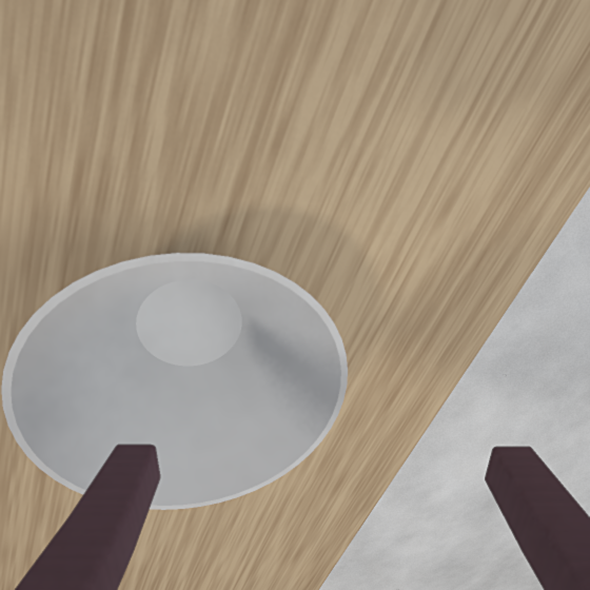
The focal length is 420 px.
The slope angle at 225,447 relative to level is 58°.
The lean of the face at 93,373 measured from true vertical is 33°.
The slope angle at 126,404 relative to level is 57°.
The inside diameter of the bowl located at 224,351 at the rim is 9.6 cm.
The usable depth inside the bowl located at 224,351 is 4.4 cm.
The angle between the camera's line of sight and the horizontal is 58°.
